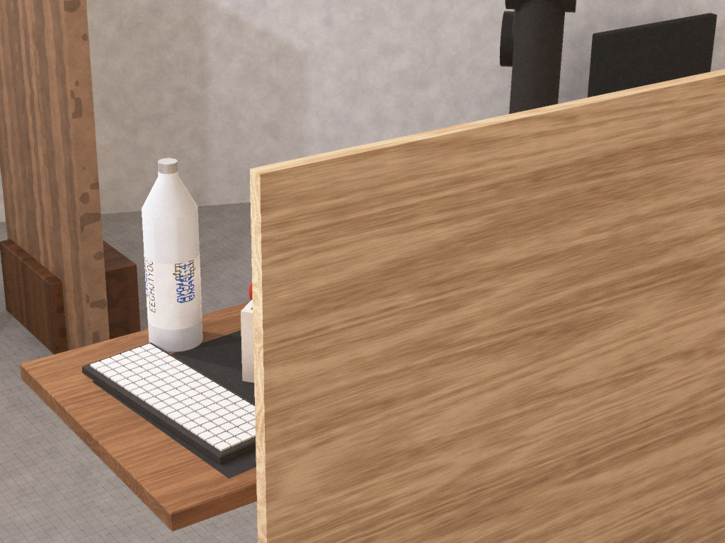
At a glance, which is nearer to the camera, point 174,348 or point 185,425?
point 185,425

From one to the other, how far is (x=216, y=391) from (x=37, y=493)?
4.824 feet

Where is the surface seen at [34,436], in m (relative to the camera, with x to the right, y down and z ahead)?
(-0.868, 0.437, 3.604)

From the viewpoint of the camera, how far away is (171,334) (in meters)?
2.20

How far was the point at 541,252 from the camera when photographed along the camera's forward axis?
1644 millimetres

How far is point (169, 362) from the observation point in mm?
2141

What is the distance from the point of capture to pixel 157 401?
79.67 inches

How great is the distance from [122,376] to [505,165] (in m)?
0.81

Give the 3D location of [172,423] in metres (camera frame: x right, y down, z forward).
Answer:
(-0.275, 0.220, 1.969)

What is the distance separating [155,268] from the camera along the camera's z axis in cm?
215.5

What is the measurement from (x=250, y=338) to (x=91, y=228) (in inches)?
69.70

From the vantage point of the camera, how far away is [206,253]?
4.76 metres

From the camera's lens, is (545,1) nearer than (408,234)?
No

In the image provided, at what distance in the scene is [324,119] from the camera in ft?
16.95

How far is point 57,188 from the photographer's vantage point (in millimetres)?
3804

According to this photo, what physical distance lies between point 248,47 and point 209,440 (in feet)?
10.64

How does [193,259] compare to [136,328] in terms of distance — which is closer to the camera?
[193,259]
